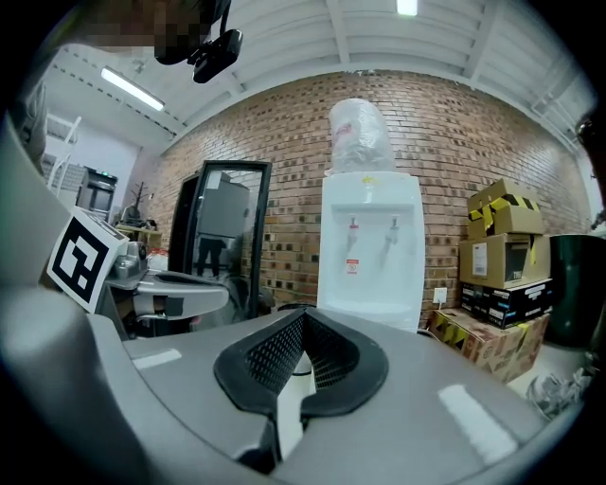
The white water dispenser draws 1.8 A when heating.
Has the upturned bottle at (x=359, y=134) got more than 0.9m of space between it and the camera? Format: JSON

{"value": false}

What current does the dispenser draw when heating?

It draws 1.8 A when heating.

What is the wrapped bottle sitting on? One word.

Dispenser

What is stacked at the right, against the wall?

It is a stack of cardboard boxes.

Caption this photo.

Gripper facing a white water dispenser

